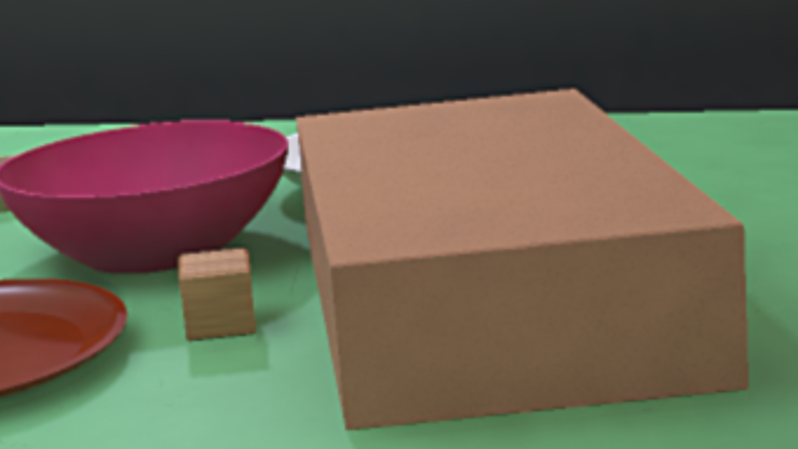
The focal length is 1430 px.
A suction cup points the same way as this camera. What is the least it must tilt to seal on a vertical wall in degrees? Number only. 17
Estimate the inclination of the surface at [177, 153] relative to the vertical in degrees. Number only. 29
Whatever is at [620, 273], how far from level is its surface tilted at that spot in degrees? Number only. 90
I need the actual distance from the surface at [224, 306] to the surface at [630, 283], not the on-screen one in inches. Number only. 6.8
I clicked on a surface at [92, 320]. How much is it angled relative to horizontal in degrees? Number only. 22
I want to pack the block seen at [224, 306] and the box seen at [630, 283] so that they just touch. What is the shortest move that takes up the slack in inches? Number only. 1.1
